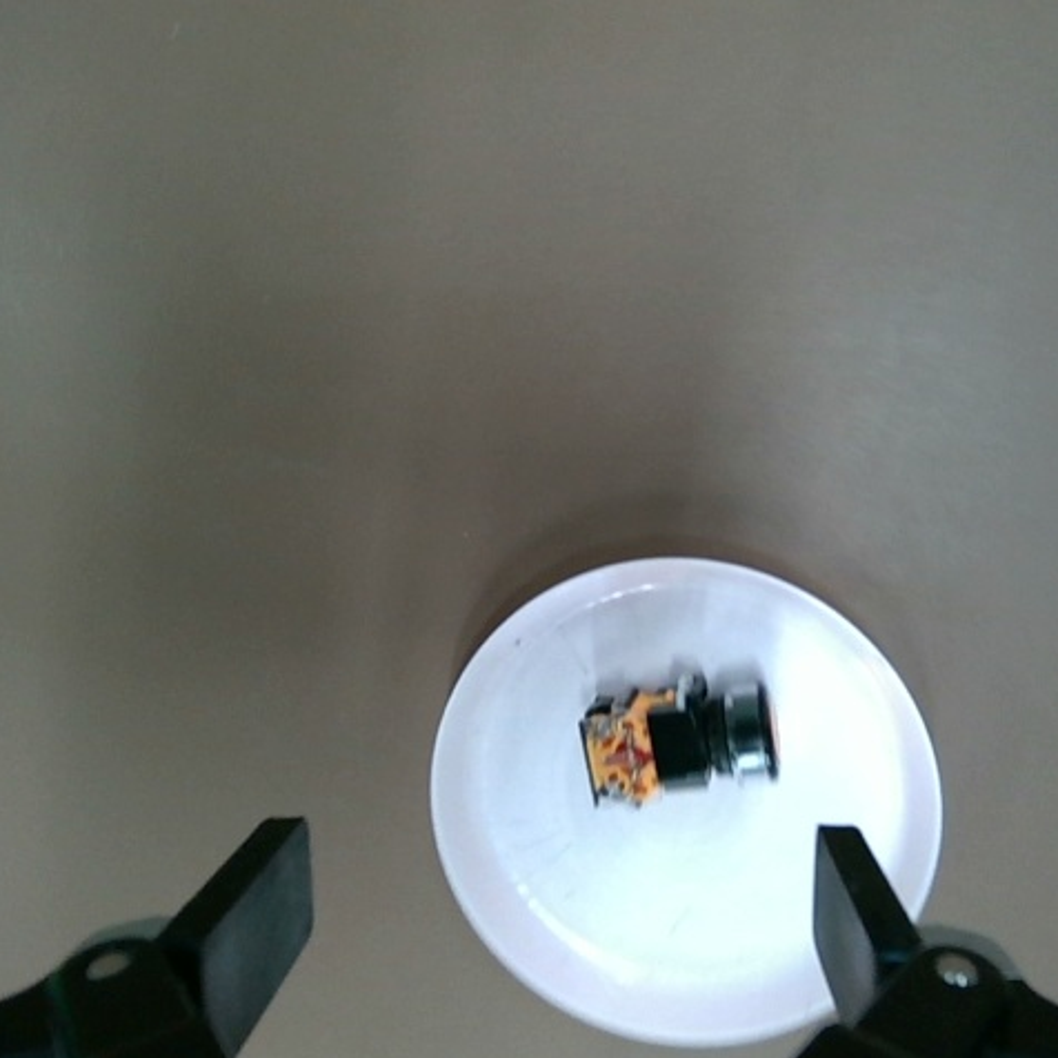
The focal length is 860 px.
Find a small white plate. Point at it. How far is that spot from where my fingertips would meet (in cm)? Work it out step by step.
Where the fingertips would meet: pixel (571, 845), depth ≈ 16.4 cm
Small white plate: pixel (654, 919), depth ≈ 33.1 cm
Forward = object depth − fingertip depth = 33.1 − 16.4 = 16.7 cm
Right of the fingertips ≈ 2.1 cm
Down from the fingertips ≈ 8.9 cm
Total distance = √(forward² + right² + down²) = √(16.7² + 2.1² + 8.9²) = 19.0 cm
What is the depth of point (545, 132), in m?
0.30
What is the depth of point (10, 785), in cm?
36.5
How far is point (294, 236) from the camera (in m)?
0.32
